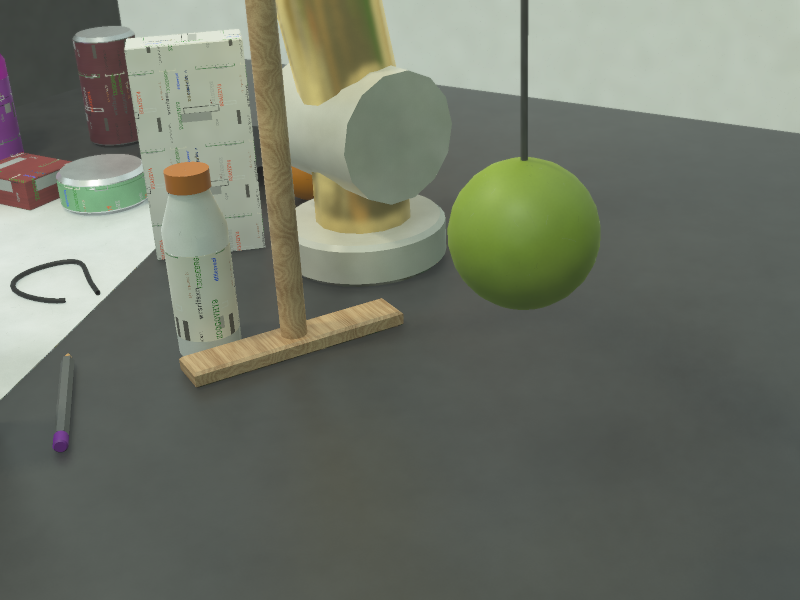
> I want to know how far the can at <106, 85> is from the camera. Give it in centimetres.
119.2 cm.
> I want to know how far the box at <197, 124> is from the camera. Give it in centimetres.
88.8 cm.
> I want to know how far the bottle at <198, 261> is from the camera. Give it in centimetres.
73.7 cm.
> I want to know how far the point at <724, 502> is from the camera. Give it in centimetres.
59.7 cm.
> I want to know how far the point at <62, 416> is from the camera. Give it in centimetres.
69.5 cm.
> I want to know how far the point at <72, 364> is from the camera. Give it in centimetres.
76.2 cm.
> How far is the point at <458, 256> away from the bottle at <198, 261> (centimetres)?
30.9 cm.
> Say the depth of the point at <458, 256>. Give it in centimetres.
47.2 cm.
